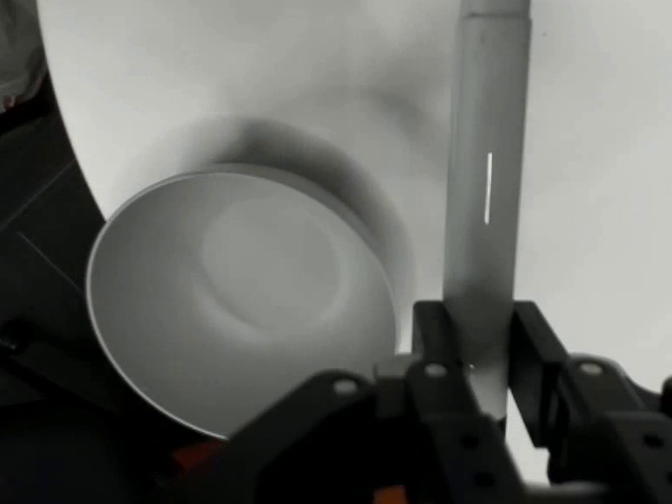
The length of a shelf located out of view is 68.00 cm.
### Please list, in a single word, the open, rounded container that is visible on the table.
Bowl

### Compute the depth of the spot at pixel (283,99) in camera coordinates. Use meters. Answer in JSON.
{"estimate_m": 0.352}

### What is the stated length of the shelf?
The stated length of the shelf is 68.00 cm.

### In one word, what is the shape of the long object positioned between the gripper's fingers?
Cylindrical

### From this vantage point, how far off is the marker at pixel (489,124) in meters? Answer in JSON.
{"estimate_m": 0.153}

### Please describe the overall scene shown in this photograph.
The photograph looks down on a pale table with a curved edge, on which an empty grey bowl rests. Black gripper fingers enter from the bottom, around a long, grey, cylindrical object. A dark floor is visible beyond the table on the left, and the image is mostly grey apart from small patches of orange-red.

